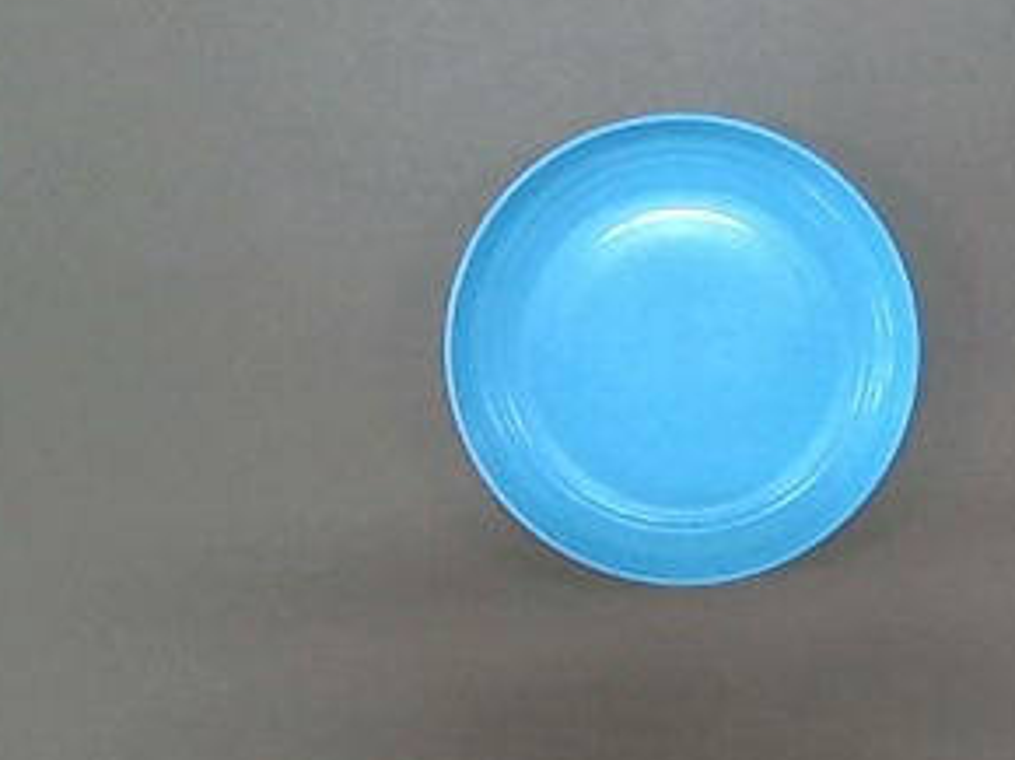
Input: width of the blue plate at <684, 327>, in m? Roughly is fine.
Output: around 0.20 m
